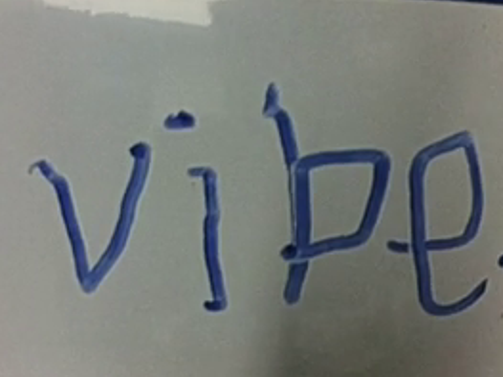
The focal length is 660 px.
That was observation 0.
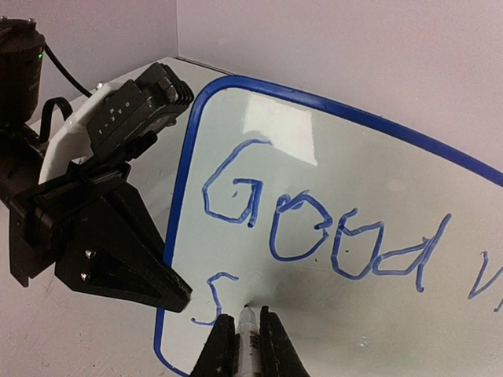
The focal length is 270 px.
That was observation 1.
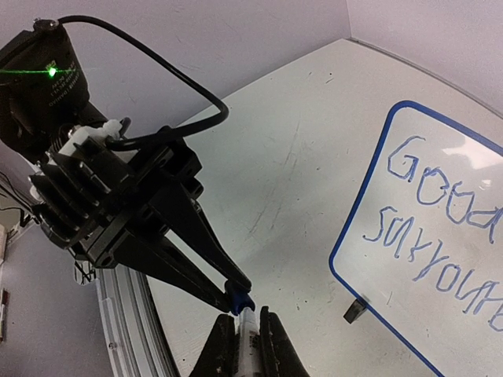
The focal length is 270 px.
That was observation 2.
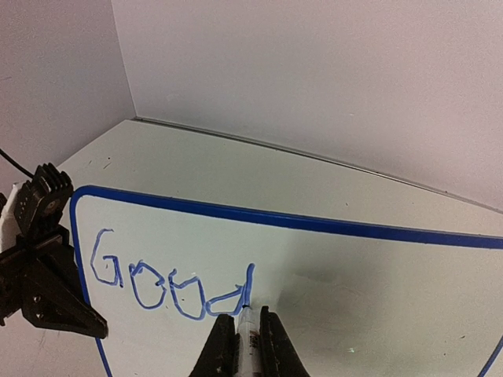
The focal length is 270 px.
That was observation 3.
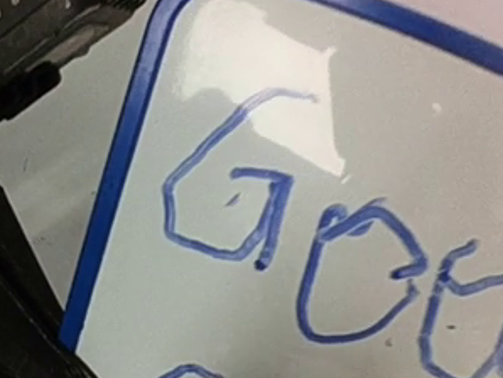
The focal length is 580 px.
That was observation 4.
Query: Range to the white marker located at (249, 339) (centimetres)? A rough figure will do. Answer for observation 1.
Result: about 8 cm
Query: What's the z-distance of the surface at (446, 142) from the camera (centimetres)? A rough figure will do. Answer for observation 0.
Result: about 11 cm
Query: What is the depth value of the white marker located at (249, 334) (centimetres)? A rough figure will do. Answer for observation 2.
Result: about 8 cm
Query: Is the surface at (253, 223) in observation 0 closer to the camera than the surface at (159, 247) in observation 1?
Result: yep
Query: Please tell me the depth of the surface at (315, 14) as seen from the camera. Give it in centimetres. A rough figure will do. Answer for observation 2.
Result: about 62 cm
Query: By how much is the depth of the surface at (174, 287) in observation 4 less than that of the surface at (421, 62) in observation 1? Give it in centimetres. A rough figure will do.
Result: 22 cm
